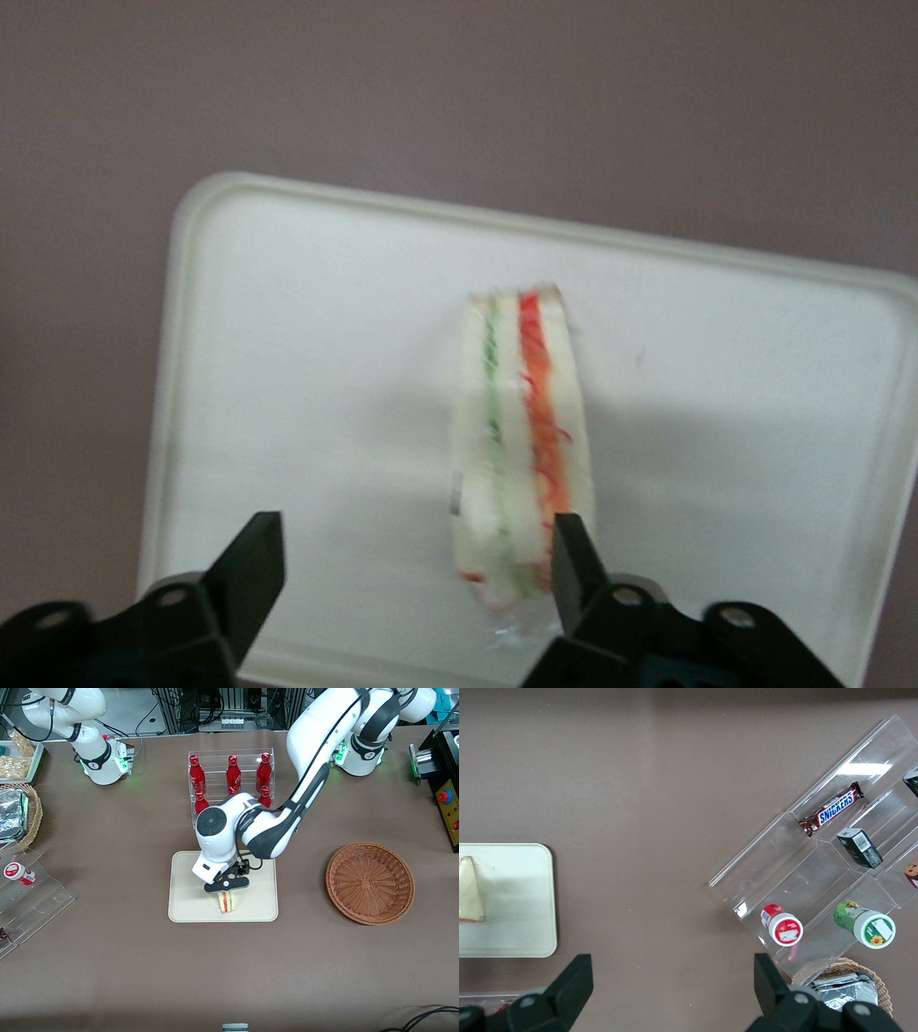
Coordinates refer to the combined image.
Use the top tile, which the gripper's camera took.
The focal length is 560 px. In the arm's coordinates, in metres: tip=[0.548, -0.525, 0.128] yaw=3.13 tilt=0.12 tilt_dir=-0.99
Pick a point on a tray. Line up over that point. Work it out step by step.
Tray: at (315, 359)
Going straight down, the gripper lands at: (447, 454)
Offset right in the picture ≈ -0.070 m
Offset up in the picture ≈ 0.040 m
Picture right, in the arm's axes = (cos(yaw), sin(yaw)) = (cos(3.13), sin(3.13)) = (-1.000, 0.012)
Picture up, in the arm's axes = (-sin(yaw), cos(yaw)) = (-0.012, -1.000)
Move = offset right · picture right + offset up · picture up = -0.070 · (-1.000, 0.012) + 0.040 · (-0.012, -1.000) = (0.070, -0.041) m
New position = tip + move = (0.548, -0.525) + (0.070, -0.041) = (0.618, -0.566) m
Distance to move = √(0.070² + (-0.041)²) = 0.081 m
Lined up to begin with (within 0.02 m)? 0.081 ≥ 0.02, so no
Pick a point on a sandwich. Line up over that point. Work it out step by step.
Sandwich: at (520, 432)
Going straight down, the gripper lands at: (447, 454)
Offset right in the picture ≈ 0.033 m
Offset up in the picture ≈ 0.011 m
Picture right, in the arm's axes = (cos(yaw), sin(yaw)) = (cos(3.13), sin(3.13)) = (-1.000, 0.012)
Picture up, in the arm's axes = (-sin(yaw), cos(yaw)) = (-0.012, -1.000)
Move = offset right · picture right + offset up · picture up = 0.033 · (-1.000, 0.012) + 0.011 · (-0.012, -1.000) = (-0.033, -0.011) m
New position = tip + move = (0.548, -0.525) + (-0.033, -0.011) = (0.515, -0.536) m
Distance to move = √((-0.033)² + (-0.011)²) = 0.035 m
Lined up to begin with (within 0.02 m)? 0.035 ≥ 0.02, so no
